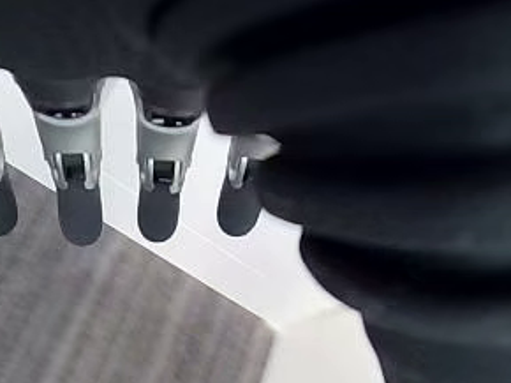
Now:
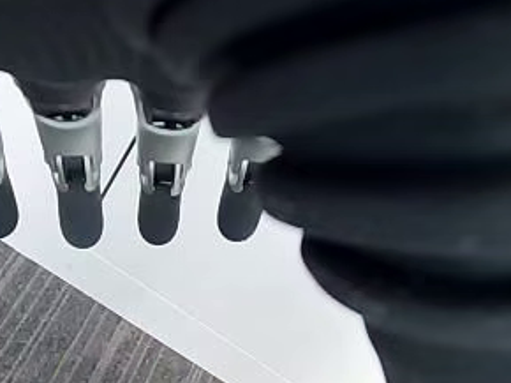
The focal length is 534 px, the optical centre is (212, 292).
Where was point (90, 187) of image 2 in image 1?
on the gripper
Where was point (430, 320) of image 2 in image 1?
on the gripper
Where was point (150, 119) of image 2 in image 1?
on the gripper
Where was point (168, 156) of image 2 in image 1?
on the gripper
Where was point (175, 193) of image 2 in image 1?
on the gripper
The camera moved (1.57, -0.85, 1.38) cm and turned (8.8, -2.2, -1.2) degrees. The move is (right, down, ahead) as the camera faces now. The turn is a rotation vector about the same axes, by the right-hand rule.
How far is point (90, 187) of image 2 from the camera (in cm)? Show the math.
In image 1: it moves with the camera, so can't triangulate
Estimated depth ~ 16.6 cm
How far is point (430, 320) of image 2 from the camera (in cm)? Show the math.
In image 1: it moves with the camera, so can't triangulate
Estimated depth ~ 6.5 cm
